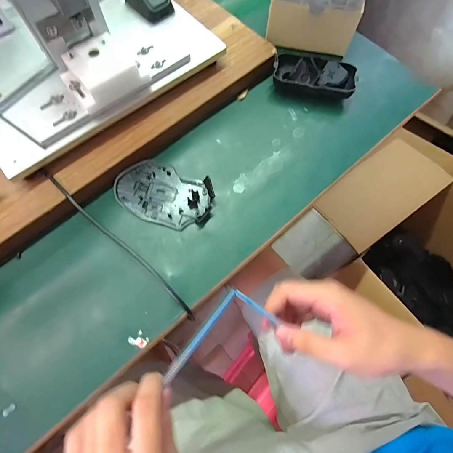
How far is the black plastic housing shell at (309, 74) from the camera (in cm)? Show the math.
Edges: (273, 73), (355, 84)
Real size ≈ 11.4 cm
Apparent size = sqrt((355 - 273)^2 + (84 - 73)^2) = 83 px
Focal length ≈ 300 px
Depth = focal length * real size / apparent size = 300 * 11.4 / 83 = 41.2 cm
